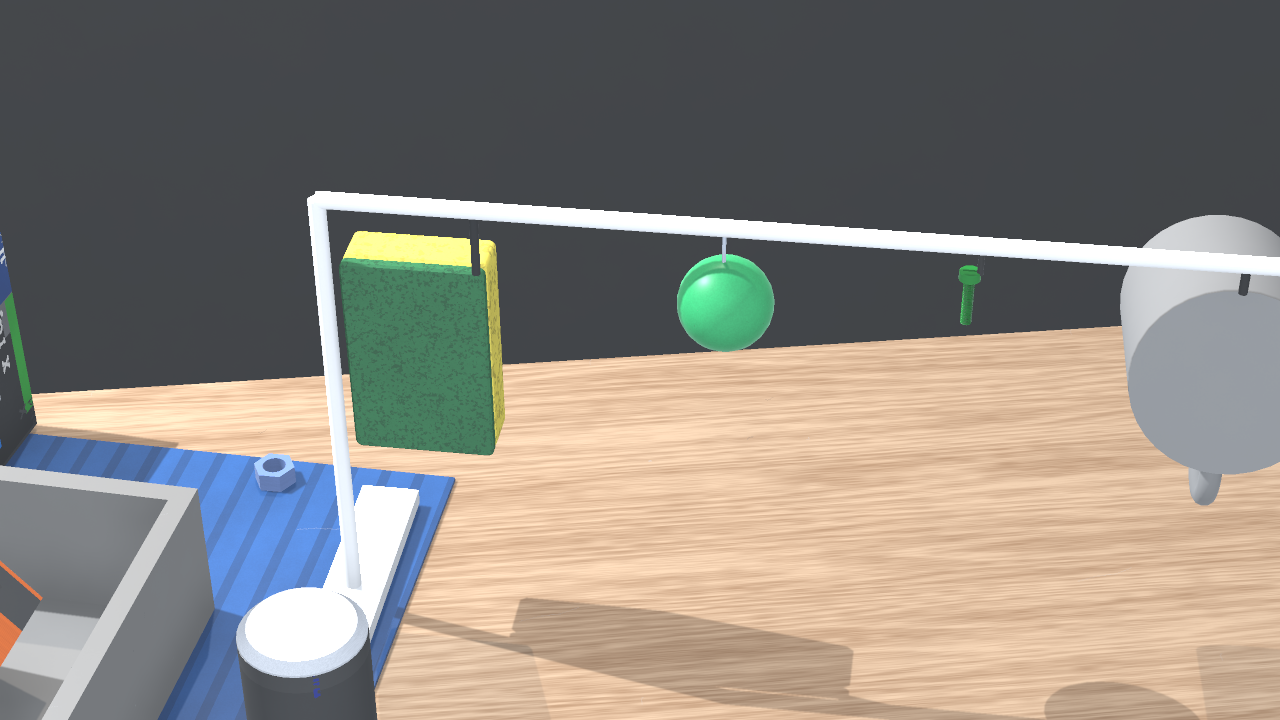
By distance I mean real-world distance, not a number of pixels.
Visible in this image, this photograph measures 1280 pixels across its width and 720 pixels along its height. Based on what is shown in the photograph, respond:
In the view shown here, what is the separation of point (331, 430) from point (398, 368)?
50 mm

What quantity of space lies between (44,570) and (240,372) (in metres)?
0.483

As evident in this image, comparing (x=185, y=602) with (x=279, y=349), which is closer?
(x=185, y=602)

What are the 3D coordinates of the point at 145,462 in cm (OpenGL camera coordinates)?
(-26.6, -5.5, -123.0)

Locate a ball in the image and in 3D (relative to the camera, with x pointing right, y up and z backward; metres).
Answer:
(725, 303), at (0.037, 0.024, -0.983)

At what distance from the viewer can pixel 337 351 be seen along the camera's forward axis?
1.047m

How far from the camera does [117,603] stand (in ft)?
3.351

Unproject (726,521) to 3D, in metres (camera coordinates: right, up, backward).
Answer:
(0.045, -0.084, -1.191)

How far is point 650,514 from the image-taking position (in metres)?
1.196

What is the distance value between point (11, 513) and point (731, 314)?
376 mm

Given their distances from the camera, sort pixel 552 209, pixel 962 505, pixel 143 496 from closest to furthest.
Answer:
pixel 552 209 → pixel 143 496 → pixel 962 505

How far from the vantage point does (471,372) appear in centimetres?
104.4

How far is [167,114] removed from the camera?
1.478m

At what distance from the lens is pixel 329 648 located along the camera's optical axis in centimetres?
90.9

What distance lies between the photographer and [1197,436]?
0.993 m

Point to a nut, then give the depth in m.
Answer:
(275,472), 1.206 m

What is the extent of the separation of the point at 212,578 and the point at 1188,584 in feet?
1.608

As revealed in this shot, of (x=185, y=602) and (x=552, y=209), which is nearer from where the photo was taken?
(x=552, y=209)

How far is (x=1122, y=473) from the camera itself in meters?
1.223
